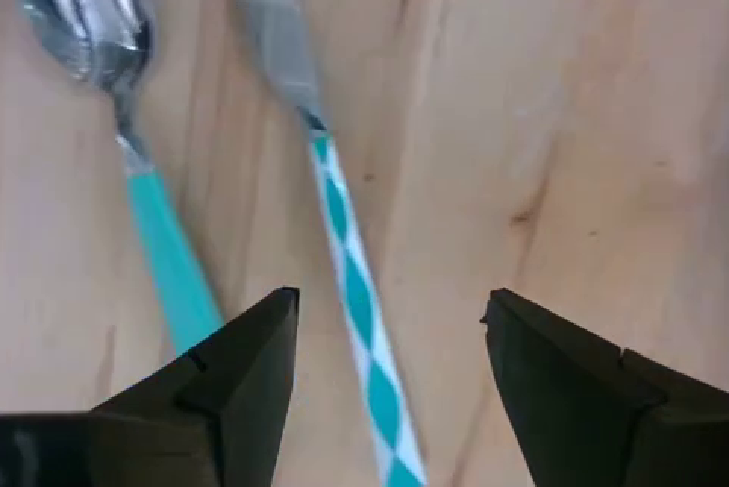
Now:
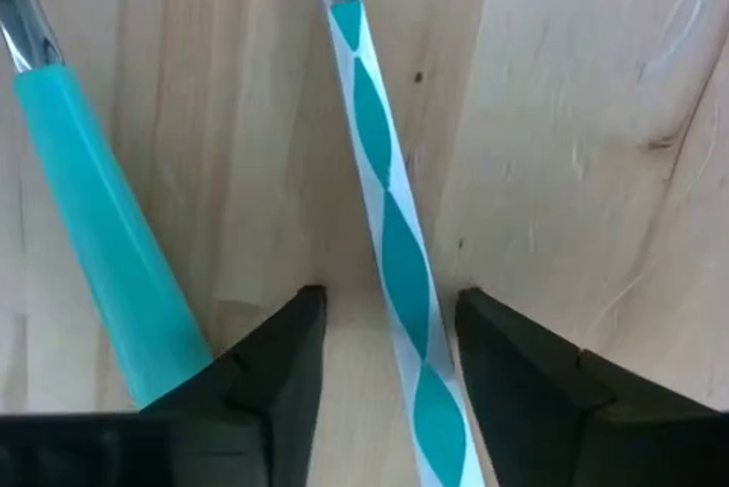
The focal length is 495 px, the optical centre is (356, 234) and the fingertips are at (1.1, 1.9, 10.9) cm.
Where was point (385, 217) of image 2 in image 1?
[344, 264]
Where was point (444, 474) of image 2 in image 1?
[386, 432]
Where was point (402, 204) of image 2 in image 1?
[355, 257]
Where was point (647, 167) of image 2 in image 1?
[515, 232]
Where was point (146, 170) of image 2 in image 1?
[199, 230]
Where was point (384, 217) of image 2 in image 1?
[343, 264]
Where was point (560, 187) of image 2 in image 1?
[460, 245]
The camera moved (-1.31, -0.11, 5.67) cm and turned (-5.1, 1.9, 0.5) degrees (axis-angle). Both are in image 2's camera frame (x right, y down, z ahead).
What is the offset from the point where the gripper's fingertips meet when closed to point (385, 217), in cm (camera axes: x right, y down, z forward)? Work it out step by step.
Same point in image 1: (344, 264)
Lens distortion: small
Without the rotation = (344, 264) rotated by (5.1, -1.9, -0.5) degrees = (328, 220)
Disparity in x = 328 − 385 = -57 px
Pixels from centre = 328 − 356 = -28 px
Depth = (focal length × move right − pixels from centre × move ahead) ÷ disparity = (495 × (-1.31) − (-28) × 5.67) ÷ (-57) = (-648.45 − (-158.76)) ÷ (-57) = -489.69 ÷ (-57) = 8.6 cm
Right of the camera = (x − centre x) × depth ÷ focal length = (385 − 356) × 8.6 ÷ 495 = 0.5 cm
Down from the camera = (y − centre y) × depth ÷ focal length = (217 − 234) × 8.6 ÷ 495 = -0.3 cm
From the fingertips = (right, down, depth) − fingertips = (0.5, -0.3, 8.6) − (1.1, 1.9, 10.9) = (-0.6, -2.2, -2.3) cm
Is that point where the fingertips would close? no
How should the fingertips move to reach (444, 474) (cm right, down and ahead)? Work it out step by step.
Same point in image 1: (386, 432)
Lens distortion: small
Without the rotation = (386, 432) rotated by (5.1, -1.9, -0.5) degrees = (370, 382)
Disparity in y = 382 − 474 = -92 px
Pixels from centre = 382 − 234 = 148 px
Depth = (focal length × move down − pixels from centre × move ahead) ÷ disparity = (495 × (-0.11) − 148 × 5.67) ÷ (-92) = (-54.45 − 839.16) ÷ (-92) = -893.61 ÷ (-92) = 9.7 cm
Right of the camera = (x − centre x) × depth ÷ focal length = (444 − 356) × 9.7 ÷ 495 = 1.7 cm
Down from the camera = (y − centre y) × depth ÷ focal length = (474 − 234) × 9.7 ÷ 495 = 4.7 cm
From the fingertips = (right, down, depth) − fingertips = (1.7, 4.7, 9.7) − (1.1, 1.9, 10.9) = (0.6, 2.8, -1.2) cm
Is that point where the fingertips would close? no
